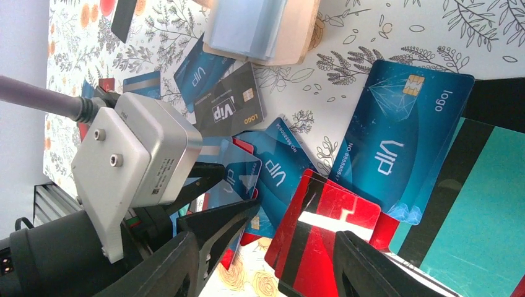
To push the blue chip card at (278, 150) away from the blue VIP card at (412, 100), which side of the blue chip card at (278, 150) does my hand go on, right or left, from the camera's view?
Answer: right
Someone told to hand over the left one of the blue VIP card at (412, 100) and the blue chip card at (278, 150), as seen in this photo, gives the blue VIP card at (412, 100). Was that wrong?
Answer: yes
